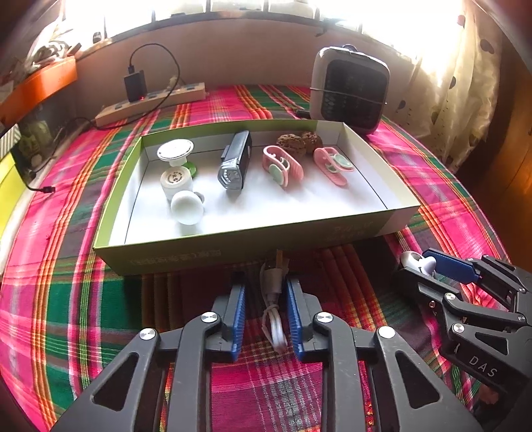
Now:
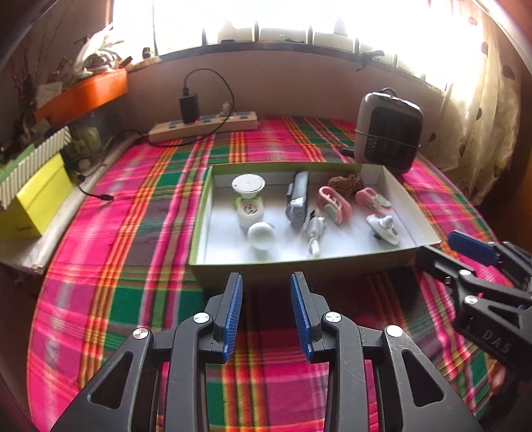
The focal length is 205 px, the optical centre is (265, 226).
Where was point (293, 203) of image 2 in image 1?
[224, 165]
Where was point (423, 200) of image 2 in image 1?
[393, 161]
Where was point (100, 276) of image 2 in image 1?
[39, 274]
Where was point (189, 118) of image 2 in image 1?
[134, 96]
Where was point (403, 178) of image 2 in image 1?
[369, 139]
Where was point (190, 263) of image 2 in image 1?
[95, 245]
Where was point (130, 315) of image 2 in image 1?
[62, 313]
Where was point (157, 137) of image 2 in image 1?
[103, 120]
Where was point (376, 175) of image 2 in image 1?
[336, 133]
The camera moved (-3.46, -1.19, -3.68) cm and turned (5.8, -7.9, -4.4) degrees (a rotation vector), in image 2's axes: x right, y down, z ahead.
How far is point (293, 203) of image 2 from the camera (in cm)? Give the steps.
Same point in image 1: (224, 165)
Lens distortion: small
Corrected for the turn = (224, 165) rotated by (-5.8, 7.9, 4.4) degrees = (257, 186)
Shift in x = 257 - 293 = -36 px
Pixels from centre = 257 - 265 = -8 px
Depth = (focal length * move right - pixels from centre * move ahead) / shift = (205 * (-3.46) - (-8) * (-3.68)) / (-36) = (-709.3 - 29.44) / (-36) = -738.74 / (-36) = 20.5 cm
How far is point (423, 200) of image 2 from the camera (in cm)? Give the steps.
Same point in image 1: (393, 161)
Lens distortion: too large to triangulate
Depth ≈ 26.1 cm
